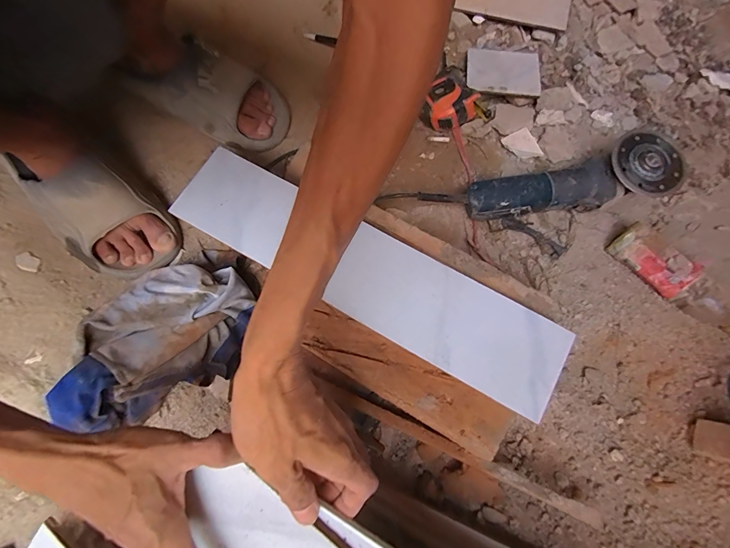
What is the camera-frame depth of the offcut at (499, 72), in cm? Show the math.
Edge pixels: (466, 69), (540, 75)
Real size across the line of sight ~ 12.1 cm
Size in the image = sqrt((540 - 466)**2 + (75 - 69)**2) = 74 px
Focal length ~ 350 px
Distance = focal length * real size / size in the image = 350 * 12.1 / 74 = 57.2 cm
